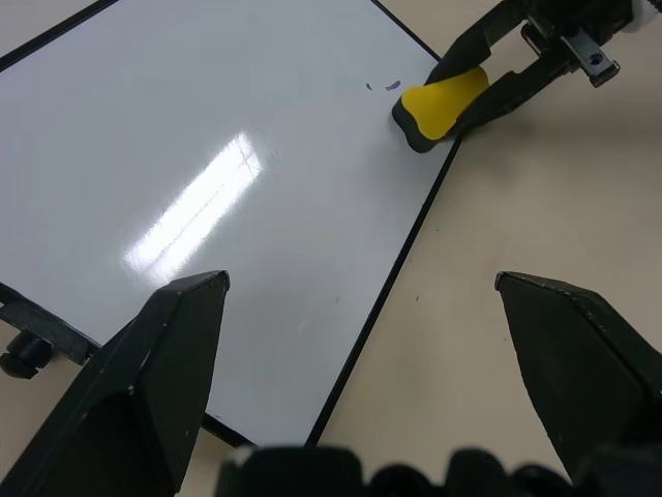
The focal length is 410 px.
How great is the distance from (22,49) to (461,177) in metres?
0.228

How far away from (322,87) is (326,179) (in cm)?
6.2

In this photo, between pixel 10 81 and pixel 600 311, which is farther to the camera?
pixel 10 81

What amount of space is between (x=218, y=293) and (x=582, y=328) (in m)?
0.076

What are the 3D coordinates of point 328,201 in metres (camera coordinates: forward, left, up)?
(0.210, 0.001, 0.025)

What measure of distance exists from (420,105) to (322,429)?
0.183 meters

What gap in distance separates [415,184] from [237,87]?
0.371 ft

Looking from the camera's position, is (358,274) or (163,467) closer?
(163,467)

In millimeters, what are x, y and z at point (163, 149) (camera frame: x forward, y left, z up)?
(178, 73, 44)

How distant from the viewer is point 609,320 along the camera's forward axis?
7.0 centimetres

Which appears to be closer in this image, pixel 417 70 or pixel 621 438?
pixel 621 438

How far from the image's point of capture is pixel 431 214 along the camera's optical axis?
0.238m

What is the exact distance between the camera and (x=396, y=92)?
26.3cm

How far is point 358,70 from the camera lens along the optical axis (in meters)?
0.255

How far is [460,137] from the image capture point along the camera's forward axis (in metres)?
0.273

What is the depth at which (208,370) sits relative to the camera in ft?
0.288

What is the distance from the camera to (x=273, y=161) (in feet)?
0.666

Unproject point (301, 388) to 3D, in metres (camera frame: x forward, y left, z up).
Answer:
(0.170, 0.012, -0.058)

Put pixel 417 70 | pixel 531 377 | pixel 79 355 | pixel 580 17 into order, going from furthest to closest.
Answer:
pixel 417 70
pixel 580 17
pixel 79 355
pixel 531 377

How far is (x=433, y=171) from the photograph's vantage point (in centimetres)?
25.3

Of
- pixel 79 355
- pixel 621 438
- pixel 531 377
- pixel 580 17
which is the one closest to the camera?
pixel 621 438

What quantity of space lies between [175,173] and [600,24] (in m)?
0.222

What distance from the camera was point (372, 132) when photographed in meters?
0.242
